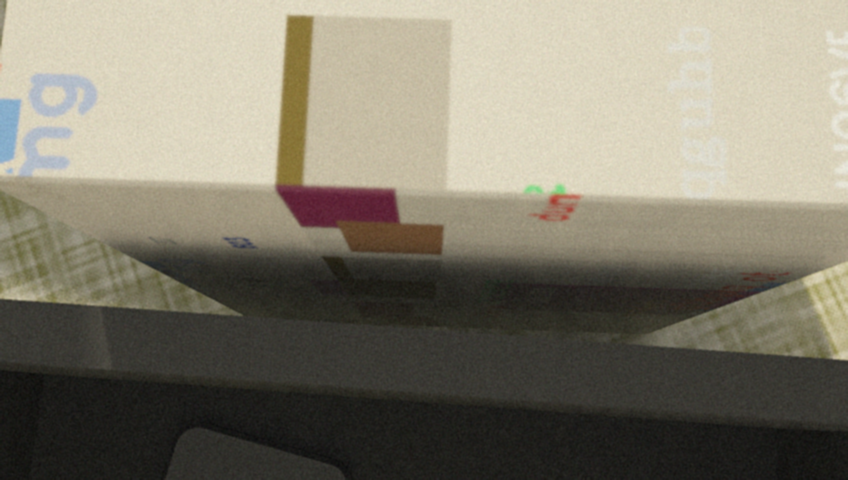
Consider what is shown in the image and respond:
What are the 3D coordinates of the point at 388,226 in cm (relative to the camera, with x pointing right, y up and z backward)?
(-0.6, 0.2, -16.0)

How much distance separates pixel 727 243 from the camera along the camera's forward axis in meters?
0.164

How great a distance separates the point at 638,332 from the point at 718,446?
0.051 meters

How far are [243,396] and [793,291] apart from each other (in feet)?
0.704

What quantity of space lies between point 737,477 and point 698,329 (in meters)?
0.056

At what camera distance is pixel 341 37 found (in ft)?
0.461

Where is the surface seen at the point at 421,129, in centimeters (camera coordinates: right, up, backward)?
(0.0, 1.7, -13.7)

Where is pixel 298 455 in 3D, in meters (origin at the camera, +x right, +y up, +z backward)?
(-0.046, -0.078, -0.326)

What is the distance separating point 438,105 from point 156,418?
0.240m

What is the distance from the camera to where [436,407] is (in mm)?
337

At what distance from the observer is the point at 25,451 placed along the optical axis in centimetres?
32.8

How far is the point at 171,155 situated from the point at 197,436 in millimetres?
213

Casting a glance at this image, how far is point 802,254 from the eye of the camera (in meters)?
0.172

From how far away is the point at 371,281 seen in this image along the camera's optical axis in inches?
9.02

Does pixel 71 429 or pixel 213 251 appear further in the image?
pixel 71 429

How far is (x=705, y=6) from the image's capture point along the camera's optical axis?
14.1 cm

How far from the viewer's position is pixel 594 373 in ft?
0.570

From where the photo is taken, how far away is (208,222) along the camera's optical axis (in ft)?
0.533

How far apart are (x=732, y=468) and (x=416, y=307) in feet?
0.464

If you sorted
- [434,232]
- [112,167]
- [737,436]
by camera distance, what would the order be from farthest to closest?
[737,436]
[434,232]
[112,167]

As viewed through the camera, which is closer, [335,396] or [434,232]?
[434,232]

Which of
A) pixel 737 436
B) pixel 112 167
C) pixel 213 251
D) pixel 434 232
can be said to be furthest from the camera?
pixel 737 436

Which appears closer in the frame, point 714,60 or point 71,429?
point 714,60
